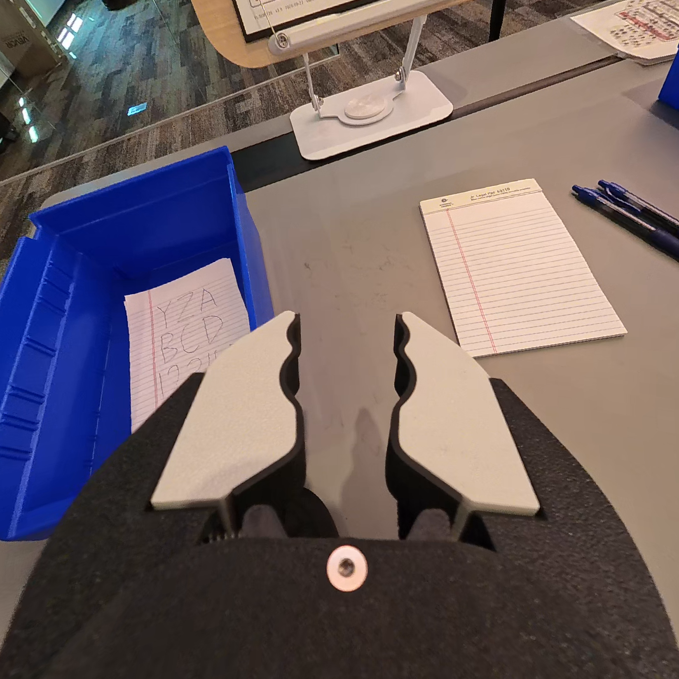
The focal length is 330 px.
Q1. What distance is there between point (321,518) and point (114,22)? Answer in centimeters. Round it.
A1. 642

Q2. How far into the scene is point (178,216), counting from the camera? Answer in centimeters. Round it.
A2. 37

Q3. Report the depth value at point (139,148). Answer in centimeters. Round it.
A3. 227

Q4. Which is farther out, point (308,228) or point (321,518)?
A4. point (308,228)

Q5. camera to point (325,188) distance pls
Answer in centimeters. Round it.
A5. 43

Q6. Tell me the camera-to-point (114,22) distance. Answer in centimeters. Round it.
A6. 425

